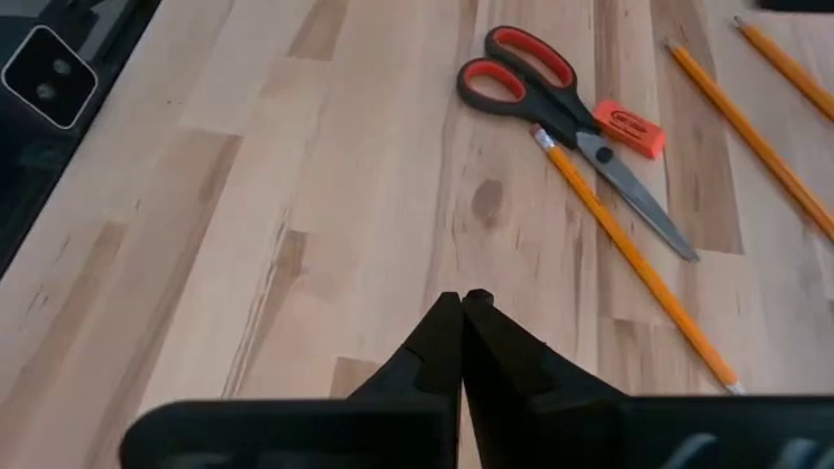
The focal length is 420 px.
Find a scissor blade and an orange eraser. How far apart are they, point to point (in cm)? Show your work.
Scissor blade: pixel (615, 171), depth: about 25.5 cm
Orange eraser: pixel (627, 128), depth: about 26.4 cm
Gap across the image: about 3.1 cm
Depth gap = 26.4 - 25.5 = 0.9 cm
Straight-line distance = sqrt(gap across the image^2 + depth gap^2) = sqrt(3.1^2 + 0.9^2) = 3.2 cm
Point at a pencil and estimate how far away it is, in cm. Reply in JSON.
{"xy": [725, 375], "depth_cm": 21.1}
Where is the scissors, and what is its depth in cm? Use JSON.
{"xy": [545, 103], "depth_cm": 26.9}
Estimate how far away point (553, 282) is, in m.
0.230
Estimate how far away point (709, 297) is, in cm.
22.9
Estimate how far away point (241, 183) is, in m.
0.247
